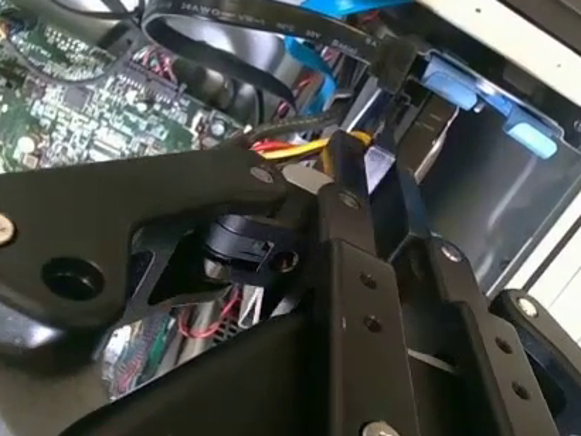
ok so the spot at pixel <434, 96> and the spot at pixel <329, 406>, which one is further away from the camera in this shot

the spot at pixel <434, 96>

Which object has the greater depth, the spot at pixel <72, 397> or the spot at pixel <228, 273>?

the spot at pixel <228, 273>

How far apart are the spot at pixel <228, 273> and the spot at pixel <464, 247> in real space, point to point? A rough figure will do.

136mm

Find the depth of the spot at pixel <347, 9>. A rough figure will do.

153mm

